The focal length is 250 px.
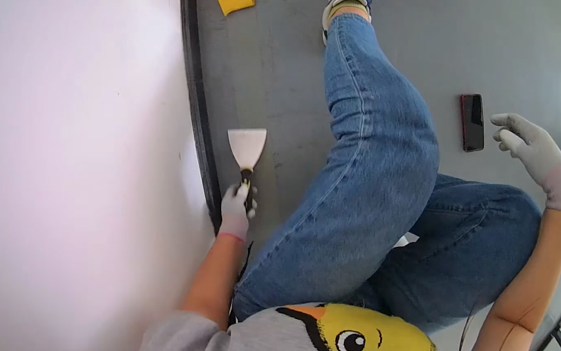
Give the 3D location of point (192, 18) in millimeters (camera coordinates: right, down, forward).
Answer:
(-212, -394, 514)

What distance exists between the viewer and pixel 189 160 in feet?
1.743

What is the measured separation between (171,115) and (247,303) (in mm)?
372

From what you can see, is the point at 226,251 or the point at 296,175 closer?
the point at 226,251

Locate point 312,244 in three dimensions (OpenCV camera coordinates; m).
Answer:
(0.038, 0.082, 0.293)

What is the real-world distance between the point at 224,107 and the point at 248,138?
103mm

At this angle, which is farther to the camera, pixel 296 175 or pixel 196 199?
pixel 296 175

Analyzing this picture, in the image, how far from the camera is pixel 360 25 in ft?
1.178

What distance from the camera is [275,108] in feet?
1.957

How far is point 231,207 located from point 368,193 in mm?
383

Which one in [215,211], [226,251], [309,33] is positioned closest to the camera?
[226,251]

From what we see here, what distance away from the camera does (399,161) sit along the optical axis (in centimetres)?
23.3

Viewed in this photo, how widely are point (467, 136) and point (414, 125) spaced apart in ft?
1.596

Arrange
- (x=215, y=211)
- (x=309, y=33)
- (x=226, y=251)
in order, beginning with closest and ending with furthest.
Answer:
(x=226, y=251) → (x=309, y=33) → (x=215, y=211)

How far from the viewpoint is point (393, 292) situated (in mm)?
348

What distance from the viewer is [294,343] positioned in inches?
8.08

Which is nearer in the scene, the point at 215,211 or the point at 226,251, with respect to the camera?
the point at 226,251

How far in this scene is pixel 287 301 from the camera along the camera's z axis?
1.075 ft

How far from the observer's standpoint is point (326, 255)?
28.4 cm

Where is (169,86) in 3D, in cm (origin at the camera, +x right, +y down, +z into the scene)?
(-21.8, -18.1, 44.6)

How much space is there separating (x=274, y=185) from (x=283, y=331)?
0.450 metres

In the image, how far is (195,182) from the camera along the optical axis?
55.7cm

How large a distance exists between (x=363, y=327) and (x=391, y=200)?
14.5cm
